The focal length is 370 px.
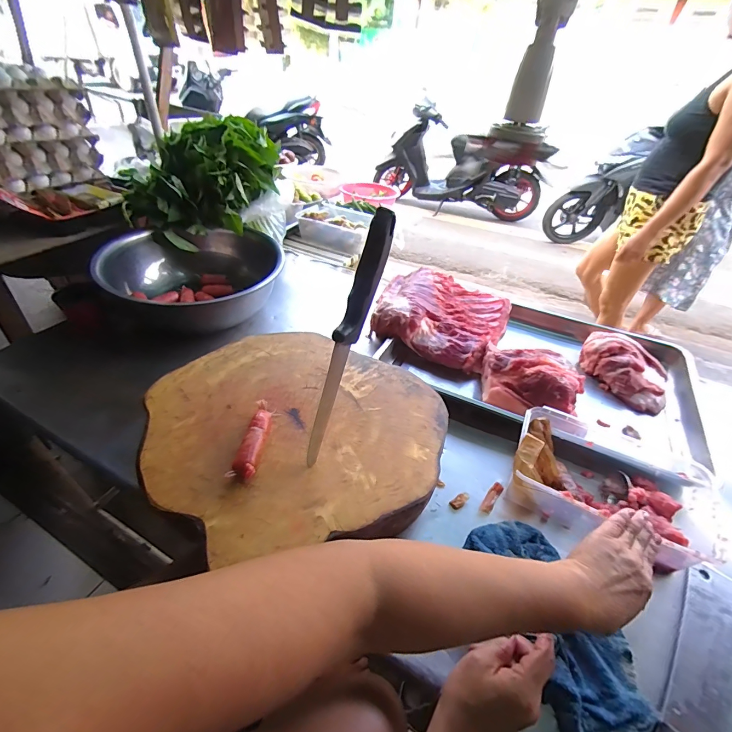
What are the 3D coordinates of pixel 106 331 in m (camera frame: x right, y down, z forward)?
(-0.530, -0.071, 0.755)

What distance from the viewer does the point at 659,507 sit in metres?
0.529

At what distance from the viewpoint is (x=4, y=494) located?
1.162m

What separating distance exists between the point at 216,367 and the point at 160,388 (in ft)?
0.276

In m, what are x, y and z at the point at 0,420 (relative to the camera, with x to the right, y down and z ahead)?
(-1.071, 0.160, 1.087)

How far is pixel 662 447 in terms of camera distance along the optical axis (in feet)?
2.120

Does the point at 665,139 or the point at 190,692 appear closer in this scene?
the point at 190,692

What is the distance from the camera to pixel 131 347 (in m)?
0.780

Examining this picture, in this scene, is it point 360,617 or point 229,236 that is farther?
point 229,236

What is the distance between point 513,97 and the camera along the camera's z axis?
0.507 metres

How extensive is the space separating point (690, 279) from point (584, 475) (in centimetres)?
183.3

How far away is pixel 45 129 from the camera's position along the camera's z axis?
794 millimetres

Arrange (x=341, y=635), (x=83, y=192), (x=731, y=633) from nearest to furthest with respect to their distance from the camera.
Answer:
1. (x=341, y=635)
2. (x=731, y=633)
3. (x=83, y=192)

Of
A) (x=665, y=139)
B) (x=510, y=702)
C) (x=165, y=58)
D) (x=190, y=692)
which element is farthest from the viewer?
(x=665, y=139)

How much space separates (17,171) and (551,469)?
1.206 meters

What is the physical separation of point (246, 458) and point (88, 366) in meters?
0.511

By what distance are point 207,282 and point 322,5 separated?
1.975ft

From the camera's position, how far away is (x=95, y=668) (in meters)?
0.143

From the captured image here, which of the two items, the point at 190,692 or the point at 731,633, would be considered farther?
the point at 731,633

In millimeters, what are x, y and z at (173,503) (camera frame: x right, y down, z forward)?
(-224, 160, 431)

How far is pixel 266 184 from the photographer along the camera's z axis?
934 mm

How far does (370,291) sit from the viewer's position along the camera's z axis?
1.209 ft

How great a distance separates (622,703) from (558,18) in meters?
0.778
